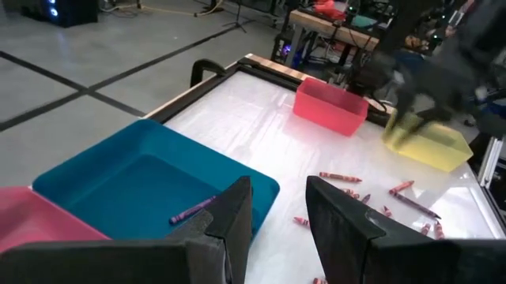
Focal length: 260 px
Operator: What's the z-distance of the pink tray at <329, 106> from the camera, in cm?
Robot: 69.1 cm.
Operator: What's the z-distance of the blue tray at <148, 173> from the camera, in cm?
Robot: 41.9 cm.
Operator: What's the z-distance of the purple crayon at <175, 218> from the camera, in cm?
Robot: 36.5 cm.
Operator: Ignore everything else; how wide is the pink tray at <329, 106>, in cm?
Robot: 19.4 cm.
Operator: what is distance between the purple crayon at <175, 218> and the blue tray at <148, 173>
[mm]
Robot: 101 mm.
